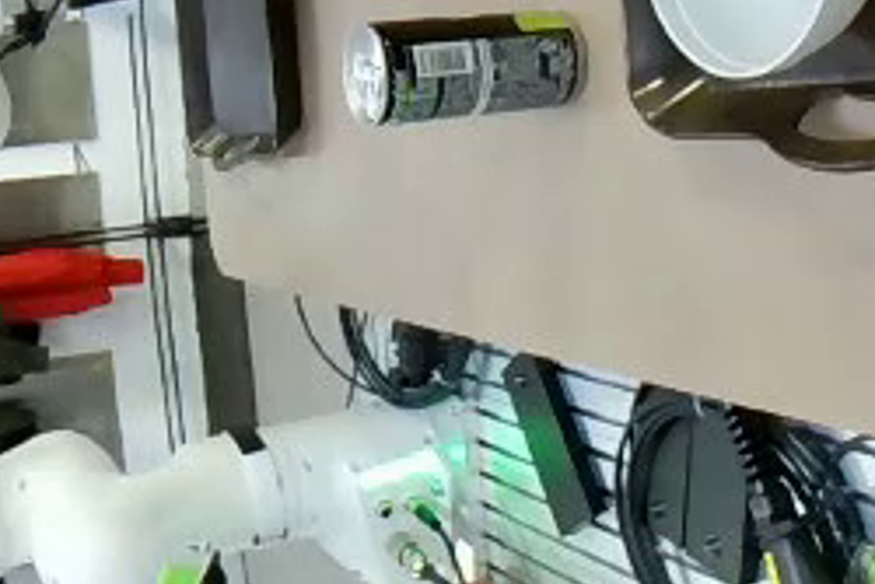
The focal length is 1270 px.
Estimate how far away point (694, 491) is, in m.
0.836
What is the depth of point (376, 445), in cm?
116.2
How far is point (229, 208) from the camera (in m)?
1.230
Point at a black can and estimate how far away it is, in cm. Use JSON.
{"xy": [481, 64], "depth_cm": 61.6}
